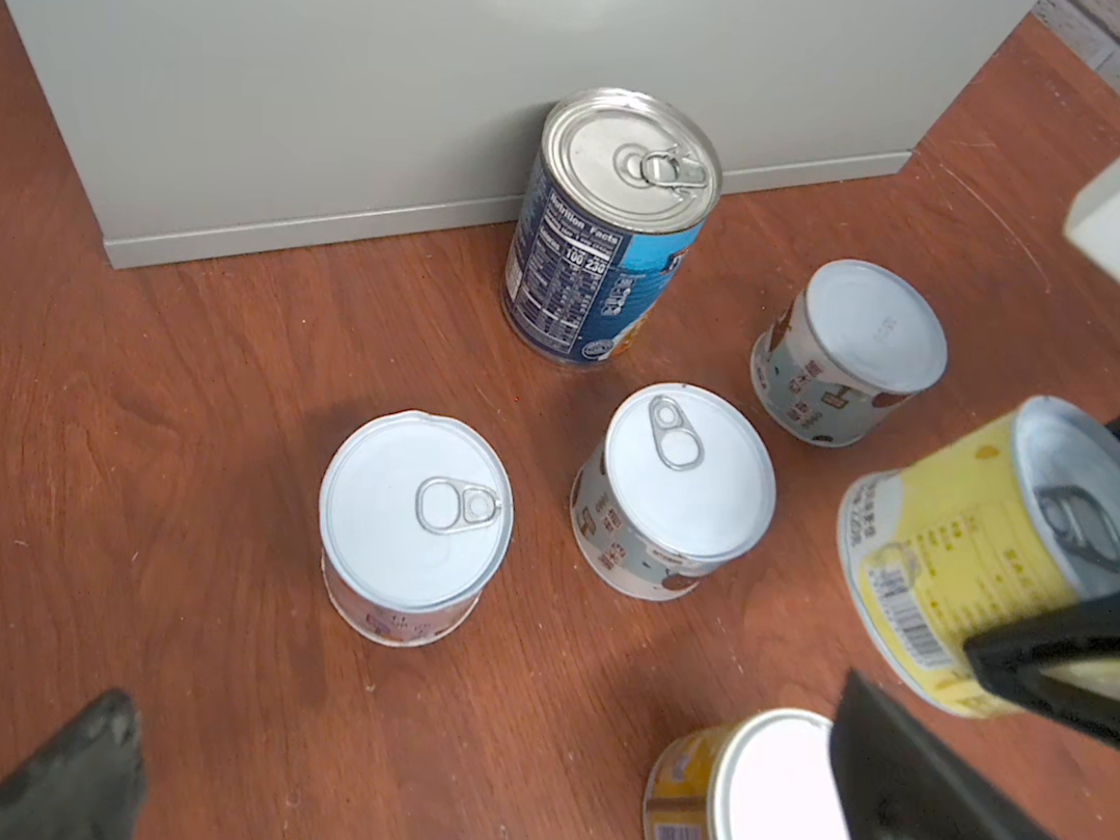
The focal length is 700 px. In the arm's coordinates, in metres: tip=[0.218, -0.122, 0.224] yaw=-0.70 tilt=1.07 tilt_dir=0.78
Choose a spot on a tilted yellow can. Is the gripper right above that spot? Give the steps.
Tilted yellow can: pixel (966, 566)
Going straight down, the gripper lands at: (393, 798)
Error right in the picture ≈ 0.148 m
Error up in the picture ≈ 0.045 m
Picture right, in the arm's axes = (cos(yaw), sin(yaw)) = (cos(-0.70), sin(-0.70)) = (0.765, -0.644)
Picture up, in the arm's axes = (-sin(yaw), cos(yaw)) = (0.644, 0.765)
Move = error right × picture right + error up × picture up = 0.148 × (0.765, -0.644) + 0.045 × (0.644, 0.765) = (0.142, -0.061) m
Goal = tip + move = (0.218, -0.122) + (0.142, -0.061) = (0.360, -0.183) m
Distance to move = √(0.142² + (-0.061)²) = 0.155 m
Lined up (within 0.02 m)? 0.155 ≥ 0.02, so no
